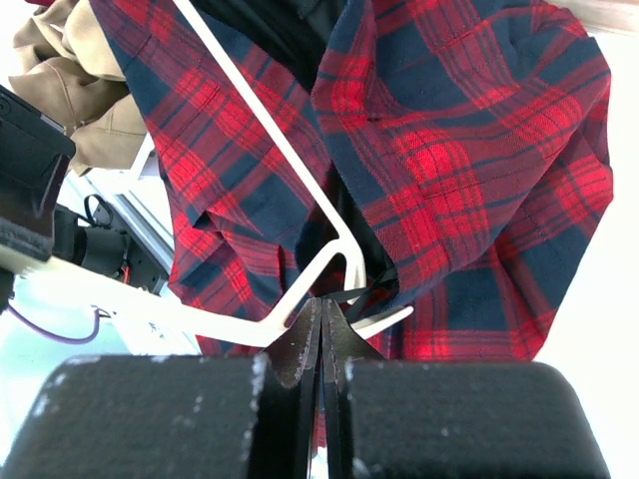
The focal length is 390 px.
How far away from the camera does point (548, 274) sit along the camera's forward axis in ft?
0.902

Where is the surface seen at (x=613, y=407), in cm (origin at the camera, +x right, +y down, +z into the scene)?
(17.7, 10.1, 23.5)

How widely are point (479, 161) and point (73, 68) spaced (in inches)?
12.05

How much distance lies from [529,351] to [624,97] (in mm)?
179

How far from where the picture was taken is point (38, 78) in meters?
0.283

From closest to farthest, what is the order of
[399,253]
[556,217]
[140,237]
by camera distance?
[399,253]
[556,217]
[140,237]

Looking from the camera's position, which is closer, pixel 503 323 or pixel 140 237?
pixel 503 323

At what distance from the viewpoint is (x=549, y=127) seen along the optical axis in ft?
0.776

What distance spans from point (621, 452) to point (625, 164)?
17.6 cm

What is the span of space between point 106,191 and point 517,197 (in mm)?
526

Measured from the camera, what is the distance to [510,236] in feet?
0.929

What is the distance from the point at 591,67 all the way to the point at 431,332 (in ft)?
0.664

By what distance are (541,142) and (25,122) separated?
0.855 ft

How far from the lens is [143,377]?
36mm

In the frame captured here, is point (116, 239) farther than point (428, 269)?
Yes

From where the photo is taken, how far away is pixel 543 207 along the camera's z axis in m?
0.274

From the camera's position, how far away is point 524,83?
9.85 inches

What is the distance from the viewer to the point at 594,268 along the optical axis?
0.816 feet

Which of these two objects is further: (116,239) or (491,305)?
(116,239)

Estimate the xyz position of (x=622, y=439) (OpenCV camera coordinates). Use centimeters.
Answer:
(17.9, 11.8, 23.2)

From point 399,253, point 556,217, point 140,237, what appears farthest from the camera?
point 140,237

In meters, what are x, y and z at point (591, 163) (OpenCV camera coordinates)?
(0.180, -0.053, 0.260)

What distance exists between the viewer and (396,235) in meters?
0.198
